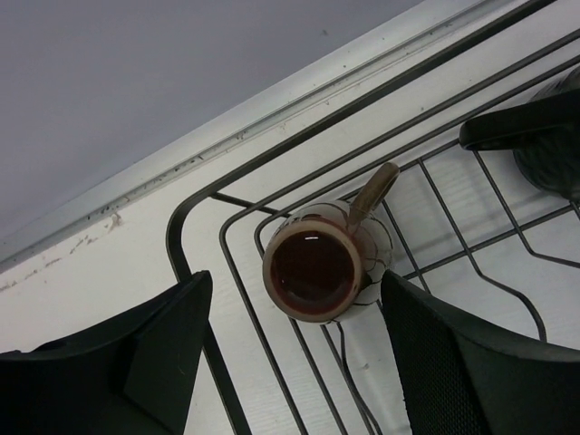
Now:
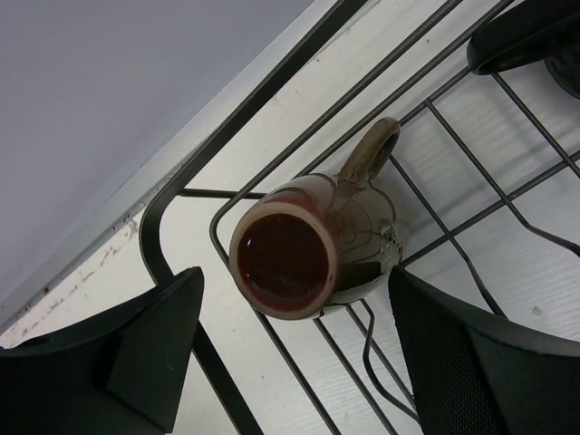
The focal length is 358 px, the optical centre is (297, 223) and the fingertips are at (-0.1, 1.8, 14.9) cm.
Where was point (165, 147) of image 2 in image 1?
[162, 149]
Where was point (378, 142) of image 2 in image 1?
[385, 181]
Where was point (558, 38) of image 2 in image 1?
[526, 137]
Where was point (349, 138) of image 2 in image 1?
[354, 177]
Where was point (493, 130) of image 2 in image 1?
[463, 190]
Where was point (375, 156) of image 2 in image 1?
[382, 192]
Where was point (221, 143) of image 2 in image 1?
[263, 161]
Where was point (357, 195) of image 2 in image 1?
[365, 224]
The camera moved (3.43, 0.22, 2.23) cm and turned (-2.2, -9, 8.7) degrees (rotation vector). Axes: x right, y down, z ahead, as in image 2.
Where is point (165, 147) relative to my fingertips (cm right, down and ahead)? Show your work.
Match in image 1: (162, 149)
Lens distortion: small
Without the rotation = (162, 149) rotated by (2.2, 9, -8.7) degrees = (212, 155)
Parallax in x = 212 - 165 = 47 px
Pixels from centre = 212 - 297 = -85 px
Depth = (focal length * move right - pixels from centre * move ahead) / parallax = (358 * 3.43 - (-85) * 2.23) / 47 = (1227.94 - (-189.55)) / 47 = 1417.49 / 47 = 30.2 cm
Right of the camera = (x - centre x) * depth / focal length = (165 - 297) * 30.2 / 358 = -11.1 cm
Down from the camera = (y - centre y) * depth / focal length = (147 - 223) * 30.2 / 358 = -6.4 cm
Offset = (right, down, depth) - fingertips = (-11.1, -6.4, 30.2) - (-0.1, 1.8, 14.9) = (-11.0, -8.2, 15.3) cm
If I closed now, would that point be between the fingertips? no
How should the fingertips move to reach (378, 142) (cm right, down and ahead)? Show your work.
Match in image 1: (385, 181)
Lens distortion: small
Without the rotation = (385, 181) rotated by (2.2, 9, -8.7) degrees = (439, 146)
Parallax in x = 439 - 378 = 61 px
Pixels from centre = 439 - 297 = 142 px
Depth = (focal length * move right - pixels from centre * move ahead) / parallax = (358 * 3.43 - 142 * 2.23) / 61 = (1227.94 - 316.66) / 61 = 911.28 / 61 = 14.9 cm
Right of the camera = (x - centre x) * depth / focal length = (378 - 297) * 14.9 / 358 = 3.4 cm
Down from the camera = (y - centre y) * depth / focal length = (142 - 223) * 14.9 / 358 = -3.4 cm
Offset = (right, down, depth) - fingertips = (3.4, -3.4, 14.9) - (-0.1, 1.8, 14.9) = (3.5, -5.2, 0.0) cm
If I closed now, would that point be between the fingertips? no
